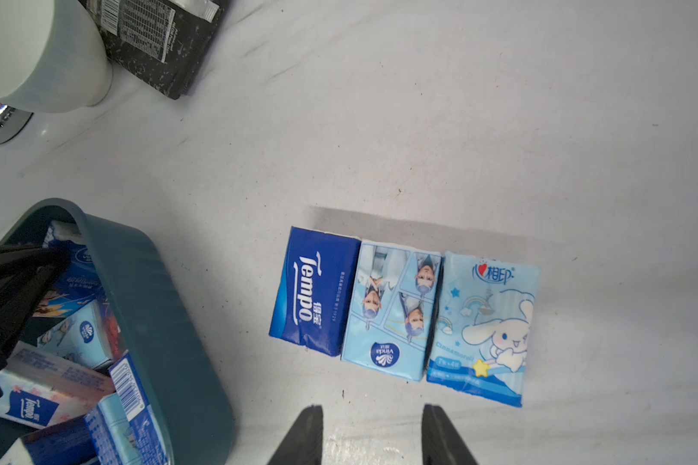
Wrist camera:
Q: If a spotlight crossed the photo starting at the right edge, would it light the light-blue packet at [490, 291] before or after lighting the centre?
A: before
Q: Of the light-blue packet at [490, 291] or the dark blue packet at [310, 316], which one would someone be wrong to call the one on the right in this photo?
A: the dark blue packet
Q: To bring the dark blue packet at [310, 316] within the gripper's grasp, should the gripper travel toward the camera image's right side?
A: no
